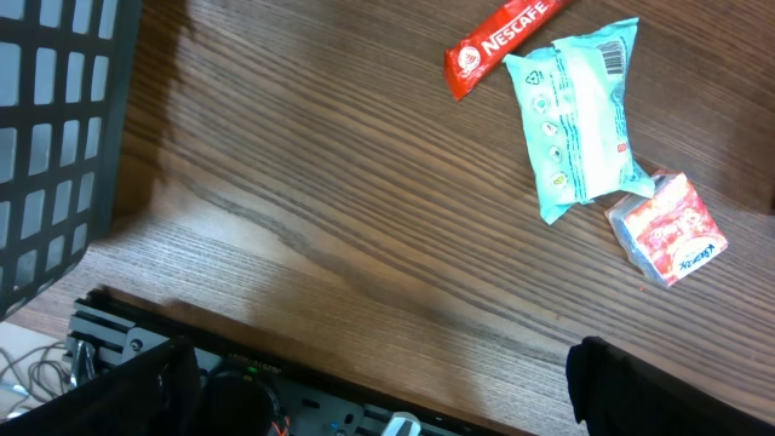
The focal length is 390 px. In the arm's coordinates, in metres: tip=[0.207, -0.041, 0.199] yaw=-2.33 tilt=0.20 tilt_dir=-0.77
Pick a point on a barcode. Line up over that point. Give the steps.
Barcode: pixel (612, 50)
Where the gripper would land: (386, 191)
Gap right in the image ~ 0.141 m
Gap up in the image ~ 0.099 m
Image right, in the arm's axes = (cos(yaw), sin(yaw)) = (cos(-2.33), sin(-2.33)) = (-0.688, -0.725)
Image up, in the arm's axes = (-sin(yaw), cos(yaw)) = (0.725, -0.688)
Move = gap right * image right + gap up * image up = 0.141 * (-0.688, -0.725) + 0.099 * (0.725, -0.688) = (-0.025, -0.170) m
New position = tip + move = (0.207, -0.041) + (-0.025, -0.170) = (0.182, -0.211) m
Distance to move = sqrt((-0.025)**2 + (-0.170)**2) = 0.172 m
Lined up before moving (within 0.02 m)? 0.172 >= 0.02, so no
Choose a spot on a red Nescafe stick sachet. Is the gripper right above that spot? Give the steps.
Red Nescafe stick sachet: pixel (480, 52)
Where the gripper would land: (386, 191)
Gap right in the image ~ 0.063 m
Gap up in the image ~ 0.100 m
Image right, in the arm's axes = (cos(yaw), sin(yaw)) = (cos(-2.33), sin(-2.33)) = (-0.688, -0.725)
Image up, in the arm's axes = (-sin(yaw), cos(yaw)) = (0.725, -0.688)
Move = gap right * image right + gap up * image up = 0.063 * (-0.688, -0.725) + 0.100 * (0.725, -0.688) = (0.029, -0.114) m
New position = tip + move = (0.207, -0.041) + (0.029, -0.114) = (0.236, -0.155) m
Distance to move = sqrt(0.029**2 + (-0.114)**2) = 0.118 m
Lined up (within 0.02 m)? 0.118 >= 0.02, so no
